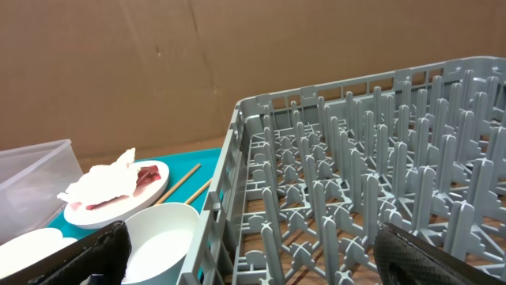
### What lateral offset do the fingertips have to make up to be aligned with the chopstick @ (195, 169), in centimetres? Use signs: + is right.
-11.2

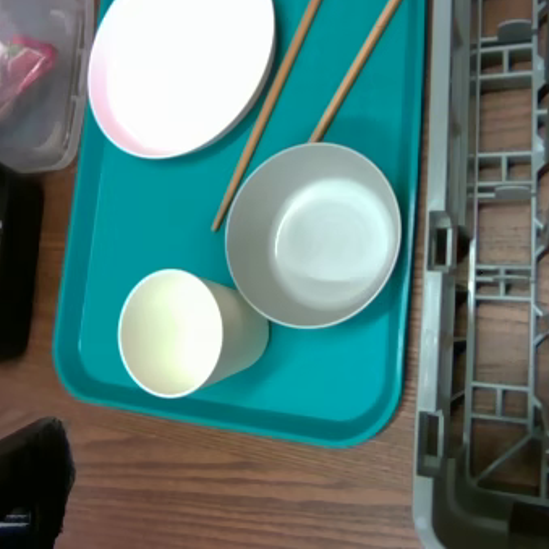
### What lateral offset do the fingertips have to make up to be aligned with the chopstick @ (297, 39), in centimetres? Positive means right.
-2.0

